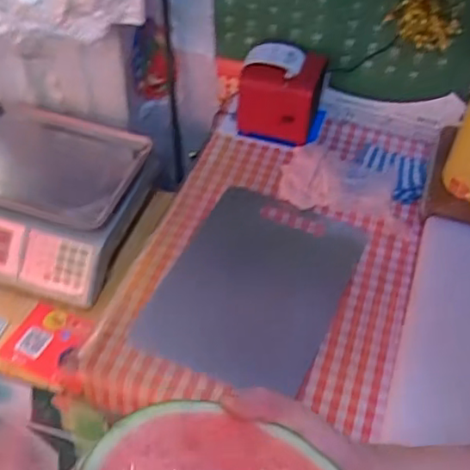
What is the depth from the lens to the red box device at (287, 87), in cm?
105.8
